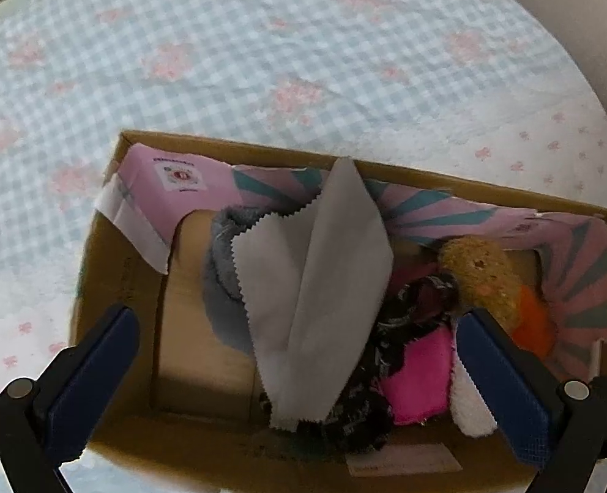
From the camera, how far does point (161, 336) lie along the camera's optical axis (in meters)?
0.250

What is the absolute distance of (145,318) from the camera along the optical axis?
228mm

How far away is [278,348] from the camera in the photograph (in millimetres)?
191

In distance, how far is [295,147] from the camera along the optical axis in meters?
0.286

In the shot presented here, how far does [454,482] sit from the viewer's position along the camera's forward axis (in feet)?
0.513

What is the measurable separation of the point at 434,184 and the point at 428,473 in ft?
0.508

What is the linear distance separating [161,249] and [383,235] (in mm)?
141

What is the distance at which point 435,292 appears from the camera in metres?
0.188

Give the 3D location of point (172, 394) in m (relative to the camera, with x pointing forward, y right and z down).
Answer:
(0.242, -0.091, 0.107)

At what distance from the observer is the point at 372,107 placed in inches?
11.68

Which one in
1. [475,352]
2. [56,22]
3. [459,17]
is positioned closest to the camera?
[475,352]

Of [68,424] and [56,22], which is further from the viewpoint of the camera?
[56,22]

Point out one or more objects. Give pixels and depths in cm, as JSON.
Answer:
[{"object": "brown plush toy", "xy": [477, 274], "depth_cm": 19.2}, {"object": "pale blue checked bedspread", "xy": [238, 30], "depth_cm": 29.9}, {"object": "grey cloth", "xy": [318, 281], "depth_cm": 18.3}, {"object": "open cardboard box", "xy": [300, 470], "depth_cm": 17.0}]

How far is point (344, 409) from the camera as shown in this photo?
19.0 cm

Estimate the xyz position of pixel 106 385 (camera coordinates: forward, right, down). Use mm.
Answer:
(86, -52, 38)

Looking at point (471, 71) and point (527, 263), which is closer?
point (527, 263)

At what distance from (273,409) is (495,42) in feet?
1.303

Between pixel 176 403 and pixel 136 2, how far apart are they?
1.147 ft
